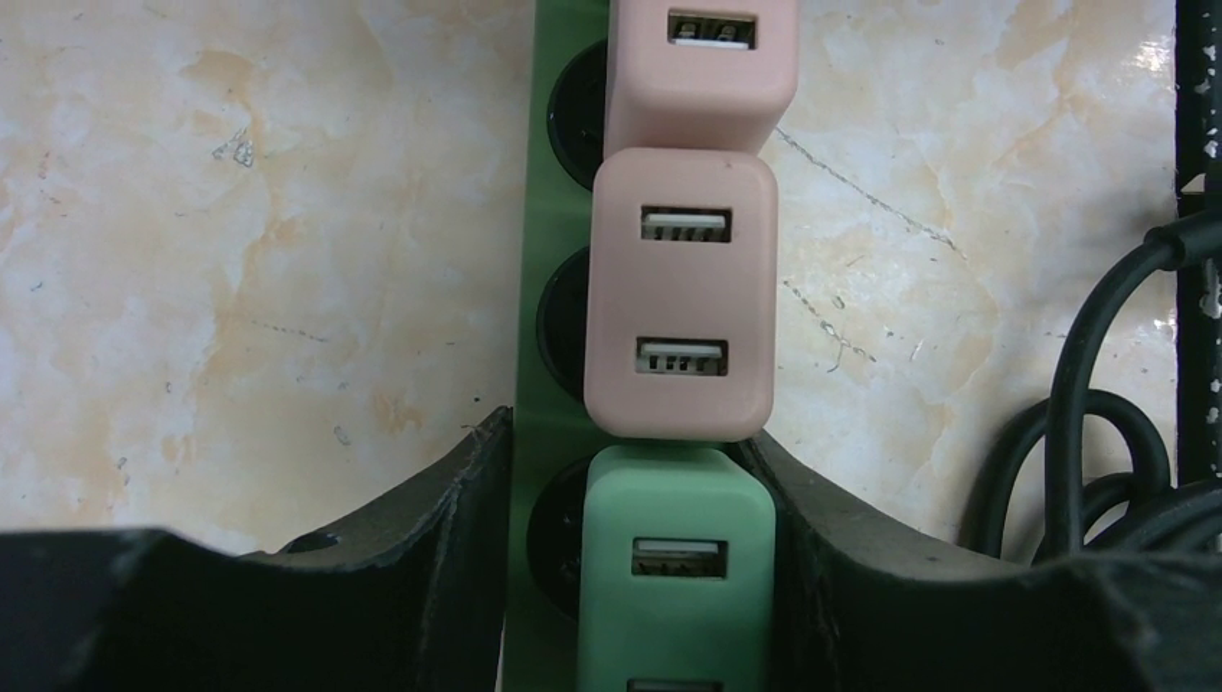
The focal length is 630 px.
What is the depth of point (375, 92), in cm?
17.8
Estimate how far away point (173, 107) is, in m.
0.18
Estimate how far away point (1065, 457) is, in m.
0.14
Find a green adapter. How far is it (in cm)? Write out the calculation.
Pixel: (680, 515)
Edges: (581, 567), (772, 575)
Apparent size = √((772 − 581)² + (575 − 567)²) = 191 px
Real size ≈ 2.5 cm
Depth = focal length × real size ÷ apparent size = 630 × 2.5 ÷ 191 = 8.2 cm
